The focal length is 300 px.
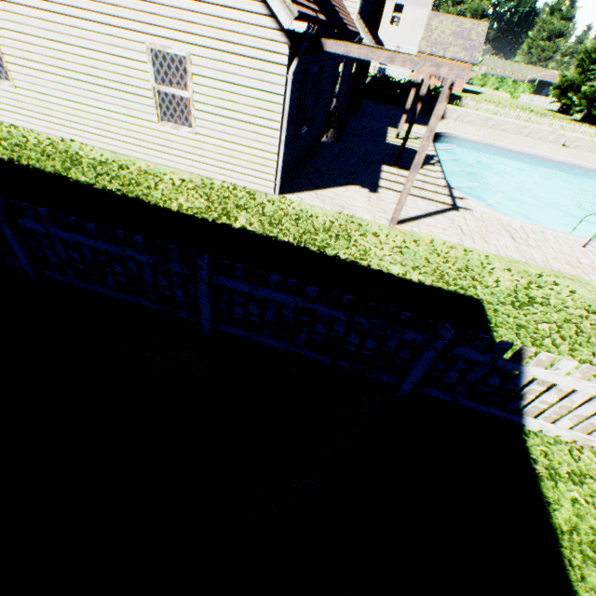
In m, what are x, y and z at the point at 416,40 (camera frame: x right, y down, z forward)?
(10.32, -22.37, 25.89)

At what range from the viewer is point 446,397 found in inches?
145

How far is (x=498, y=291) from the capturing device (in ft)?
20.1

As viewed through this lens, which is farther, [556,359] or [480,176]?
[480,176]

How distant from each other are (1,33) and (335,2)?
962 cm

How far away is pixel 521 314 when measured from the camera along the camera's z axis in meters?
5.71

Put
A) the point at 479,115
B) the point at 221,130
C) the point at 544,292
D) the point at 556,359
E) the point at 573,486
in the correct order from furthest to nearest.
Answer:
the point at 479,115, the point at 221,130, the point at 544,292, the point at 556,359, the point at 573,486

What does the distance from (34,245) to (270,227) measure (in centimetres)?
381

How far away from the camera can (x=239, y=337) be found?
404 cm

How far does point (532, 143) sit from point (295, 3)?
22.4 metres

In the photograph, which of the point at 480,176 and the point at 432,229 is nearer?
the point at 432,229

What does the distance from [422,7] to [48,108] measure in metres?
30.4

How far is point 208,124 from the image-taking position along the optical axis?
7.01m

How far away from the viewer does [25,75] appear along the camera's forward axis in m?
7.41

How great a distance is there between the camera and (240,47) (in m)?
5.93

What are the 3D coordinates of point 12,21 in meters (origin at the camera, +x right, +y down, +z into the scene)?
(-6.43, -6.22, 6.71)

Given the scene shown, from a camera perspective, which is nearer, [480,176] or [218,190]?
[218,190]

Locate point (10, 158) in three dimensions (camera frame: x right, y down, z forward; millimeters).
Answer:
(-6191, -3000, 6422)

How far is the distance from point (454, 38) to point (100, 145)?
53.0m

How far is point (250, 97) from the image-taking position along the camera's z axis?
21.1 ft

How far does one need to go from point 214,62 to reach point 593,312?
9.37m

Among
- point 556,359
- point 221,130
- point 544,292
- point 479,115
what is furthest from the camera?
point 479,115

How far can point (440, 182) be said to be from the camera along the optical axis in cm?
1070
